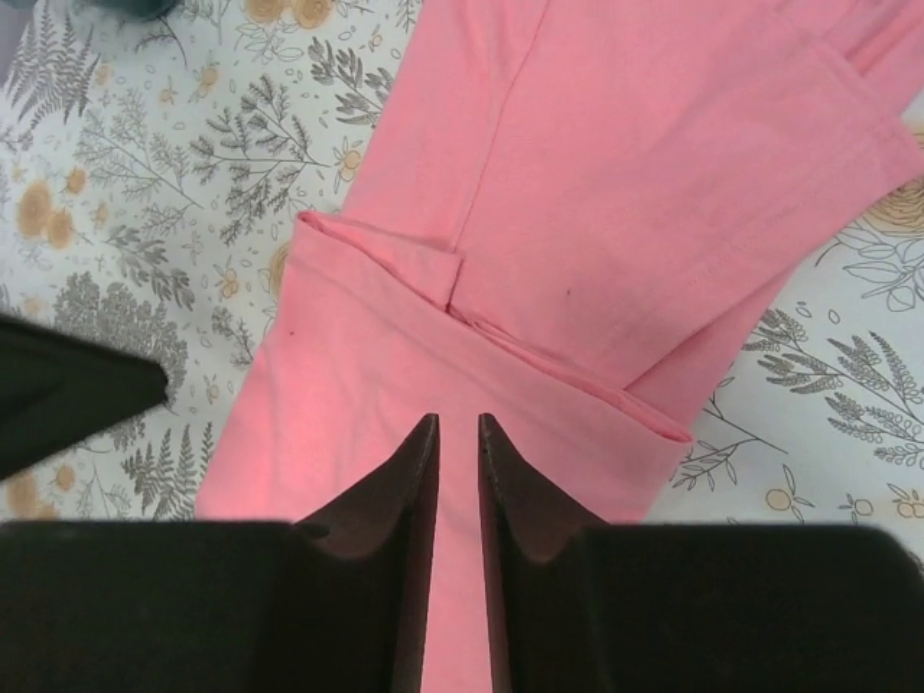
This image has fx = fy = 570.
From the end effector fingertips to the pink tee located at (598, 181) it is 15.6 centimetres.
Looking down the gripper's axis, the fingertips are behind the floral cloth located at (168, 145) by 27.1 centimetres.
The side offset from the fingertips to the floral cloth works out to 20.0 centimetres to the left.
